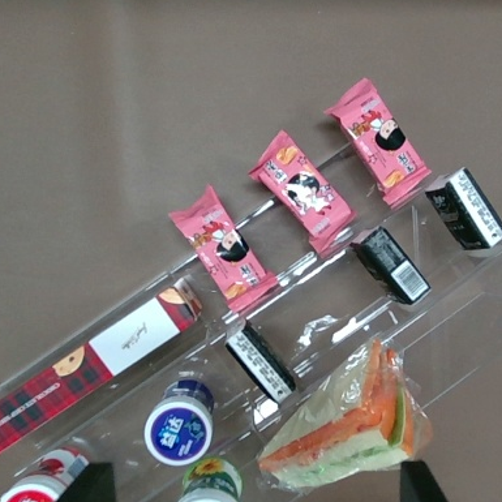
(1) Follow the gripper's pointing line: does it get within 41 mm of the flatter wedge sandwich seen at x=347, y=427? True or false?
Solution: False
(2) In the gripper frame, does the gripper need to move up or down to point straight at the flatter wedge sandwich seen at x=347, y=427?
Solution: Down
